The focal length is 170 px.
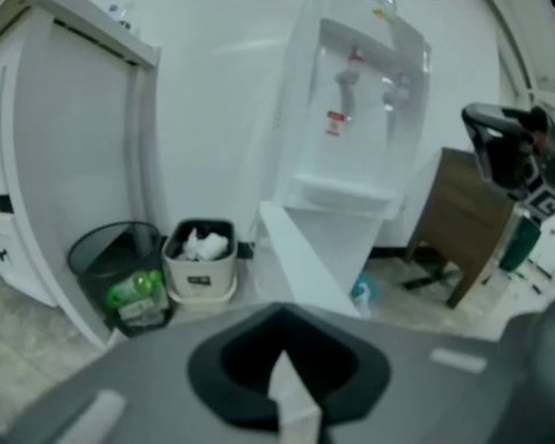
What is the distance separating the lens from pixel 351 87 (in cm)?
25.3

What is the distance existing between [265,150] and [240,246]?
42.0cm

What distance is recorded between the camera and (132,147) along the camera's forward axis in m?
0.444

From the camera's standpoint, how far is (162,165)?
1.790 ft

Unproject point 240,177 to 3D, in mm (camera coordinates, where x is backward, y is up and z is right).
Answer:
(-604, 167, -138)

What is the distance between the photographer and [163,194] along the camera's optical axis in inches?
23.42

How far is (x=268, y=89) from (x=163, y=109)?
0.370m

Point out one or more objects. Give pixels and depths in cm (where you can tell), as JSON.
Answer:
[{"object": "white cabinet", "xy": [38, 137]}, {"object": "dispenser", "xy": [353, 115], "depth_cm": 27.9}, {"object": "small white bin", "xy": [201, 260]}, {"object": "black mesh bin", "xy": [113, 269]}, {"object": "door", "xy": [308, 264]}]

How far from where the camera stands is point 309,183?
282mm

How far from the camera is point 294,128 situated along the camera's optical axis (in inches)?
10.02

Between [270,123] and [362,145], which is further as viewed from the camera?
[270,123]

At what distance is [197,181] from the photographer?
59.1 centimetres

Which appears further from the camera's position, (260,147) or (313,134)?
(260,147)

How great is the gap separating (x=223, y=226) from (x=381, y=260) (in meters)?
0.914

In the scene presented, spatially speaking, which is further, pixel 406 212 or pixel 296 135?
pixel 406 212

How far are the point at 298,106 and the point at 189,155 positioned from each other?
46.8 cm

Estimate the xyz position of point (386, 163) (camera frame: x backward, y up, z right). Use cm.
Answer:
(-32.6, 13.2, 24.6)

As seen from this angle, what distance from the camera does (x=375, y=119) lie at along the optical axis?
11.19 inches
